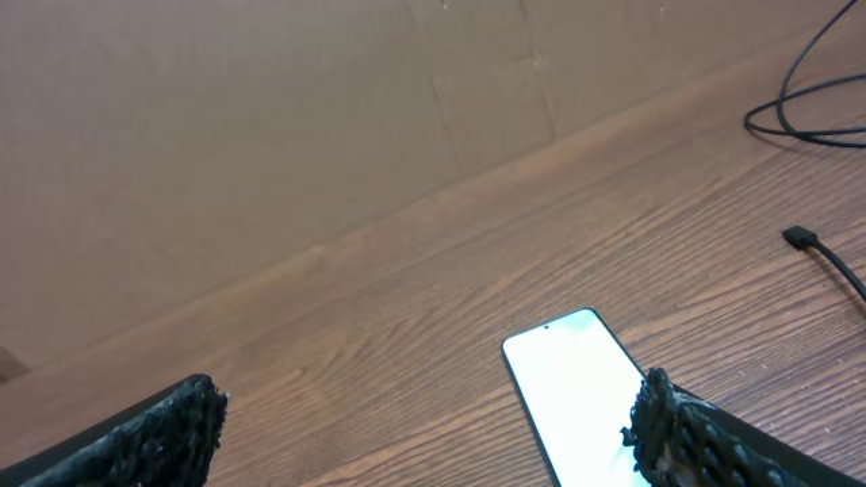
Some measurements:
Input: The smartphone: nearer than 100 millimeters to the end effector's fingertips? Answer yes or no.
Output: no
